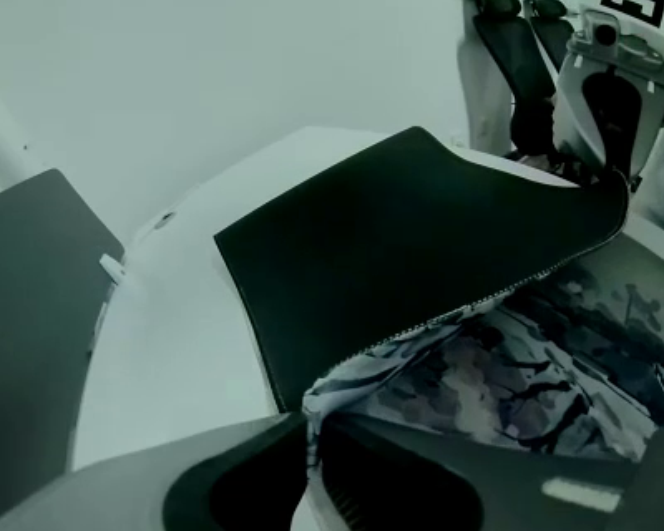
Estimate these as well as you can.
The 3D distance between the spot at (269, 73) and the spot at (195, 158) comes to 34.3 centimeters.
The spot at (263, 140) sits 73.7 centimeters from the camera.
Measured from the camera, the spot at (136, 196) is 60.4 centimeters away.
The distance from the camera to the spot at (80, 294) comes out to 28.0 centimeters.
Measured from the camera, the spot at (228, 336) is 20.3 centimeters away.
Measured from the camera, the spot at (269, 73) sits behind the spot at (135, 284) by 30.4 centimeters.
